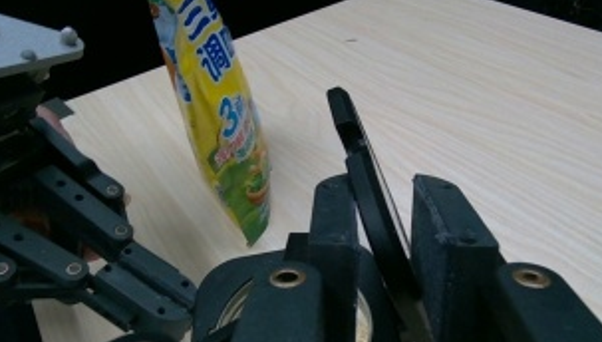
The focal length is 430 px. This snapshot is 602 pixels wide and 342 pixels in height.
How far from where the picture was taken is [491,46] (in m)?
0.467

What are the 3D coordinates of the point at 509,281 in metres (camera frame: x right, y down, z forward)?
(0.032, 0.017, 0.063)

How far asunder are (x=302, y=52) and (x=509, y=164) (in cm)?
27.6

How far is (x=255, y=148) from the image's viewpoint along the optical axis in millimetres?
280

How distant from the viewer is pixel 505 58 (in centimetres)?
44.6

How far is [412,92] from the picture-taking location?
0.416 metres

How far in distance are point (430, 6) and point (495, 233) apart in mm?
398

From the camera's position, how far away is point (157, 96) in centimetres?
46.9

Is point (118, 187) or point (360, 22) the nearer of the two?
point (118, 187)

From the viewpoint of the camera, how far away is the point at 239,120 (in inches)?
10.23

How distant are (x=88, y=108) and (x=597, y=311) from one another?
0.473 m

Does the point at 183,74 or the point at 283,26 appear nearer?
the point at 183,74

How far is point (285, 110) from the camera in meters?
0.418

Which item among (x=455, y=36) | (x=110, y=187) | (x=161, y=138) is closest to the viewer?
(x=110, y=187)

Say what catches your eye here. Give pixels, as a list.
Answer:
- thin black lid (372, 191)
- jar (362, 341)

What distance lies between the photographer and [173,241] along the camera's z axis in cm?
30.7

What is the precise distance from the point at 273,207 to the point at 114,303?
0.156 m

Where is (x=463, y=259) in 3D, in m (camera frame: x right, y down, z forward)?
(0.028, 0.015, 0.070)
